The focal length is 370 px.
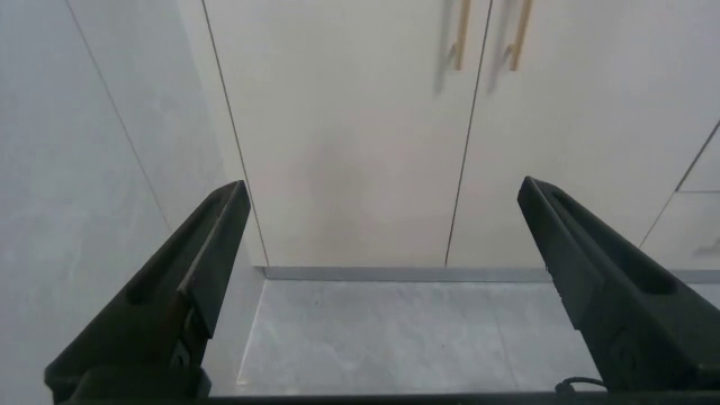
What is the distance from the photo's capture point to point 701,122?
60.4 cm

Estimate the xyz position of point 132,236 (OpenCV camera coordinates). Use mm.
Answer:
(-274, 33, 443)

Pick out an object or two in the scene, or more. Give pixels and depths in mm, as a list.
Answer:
- grey floor [393,336]: 813 mm

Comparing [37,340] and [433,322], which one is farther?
[433,322]

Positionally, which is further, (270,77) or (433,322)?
(433,322)

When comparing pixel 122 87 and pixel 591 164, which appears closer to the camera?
pixel 122 87

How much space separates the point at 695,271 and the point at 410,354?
0.725 meters

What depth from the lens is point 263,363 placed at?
76.4 cm

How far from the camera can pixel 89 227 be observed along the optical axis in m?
0.380

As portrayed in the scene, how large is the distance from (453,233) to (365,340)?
30.3 cm

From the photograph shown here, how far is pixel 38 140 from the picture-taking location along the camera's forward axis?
327 millimetres

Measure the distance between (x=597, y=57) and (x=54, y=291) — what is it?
0.739 meters

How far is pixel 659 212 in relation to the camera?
726mm

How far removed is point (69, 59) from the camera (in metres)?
0.355

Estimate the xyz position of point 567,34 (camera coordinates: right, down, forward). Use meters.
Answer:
(0.301, -0.251, 0.522)

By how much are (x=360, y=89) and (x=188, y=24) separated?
266 millimetres

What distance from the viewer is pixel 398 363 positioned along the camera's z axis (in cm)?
76.5

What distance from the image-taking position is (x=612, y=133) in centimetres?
61.9
